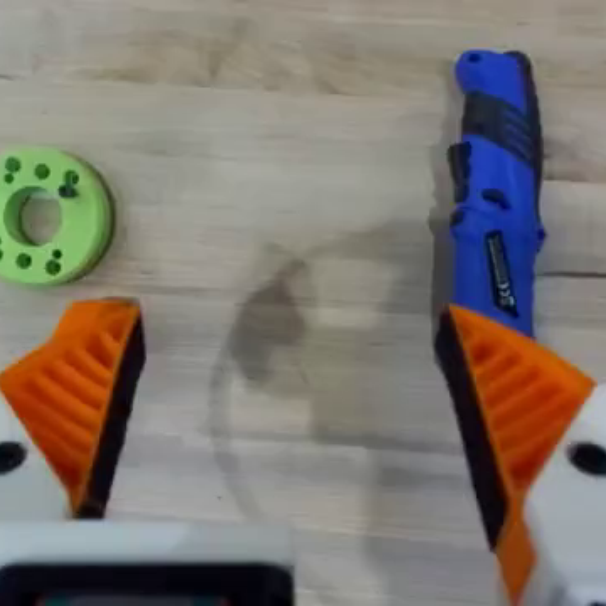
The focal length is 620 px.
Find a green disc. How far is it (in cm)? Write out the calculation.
Location: (29, 170)
Edges: (39, 147), (39, 283)
Apparent size = 283 - 147 = 136 px
Real size ~ 8.6 cm
Depth = focal length * real size / apparent size = 620 * 8.6 / 136 = 39.2 cm
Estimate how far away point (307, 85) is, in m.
0.40
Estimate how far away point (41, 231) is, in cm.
40.7
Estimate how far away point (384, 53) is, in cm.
39.4
